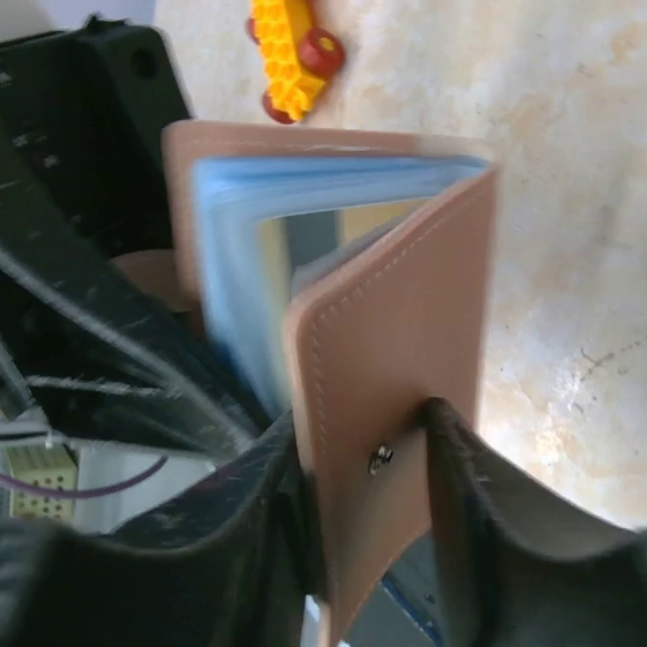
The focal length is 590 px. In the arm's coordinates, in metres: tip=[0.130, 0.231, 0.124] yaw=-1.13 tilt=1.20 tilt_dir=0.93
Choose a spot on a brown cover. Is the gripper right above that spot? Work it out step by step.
Brown cover: pixel (386, 320)
Going straight down, the gripper lands at: (609, 400)
Error right in the picture ≈ 0.032 m (as if seen from straight overhead; perspective puts the point's pixel left of the landing spot)
Error up in the picture ≈ 0.018 m
Picture right, in the arm's axes = (cos(yaw), sin(yaw)) = (cos(-1.13), sin(-1.13)) = (0.427, -0.904)
Picture up, in the arm's axes = (-sin(yaw), cos(yaw)) = (0.904, 0.427)
Move = error right · picture right + error up · picture up = 0.032 · (0.427, -0.904) + 0.018 · (0.904, 0.427) = (0.030, -0.021) m
Goal = tip + move = (0.130, 0.231) + (0.030, -0.021) = (0.160, 0.210) m
Distance to move = √(0.030² + (-0.021)²) = 0.037 m
Lined up (within 0.02 m)? 0.037 ≥ 0.02, so no
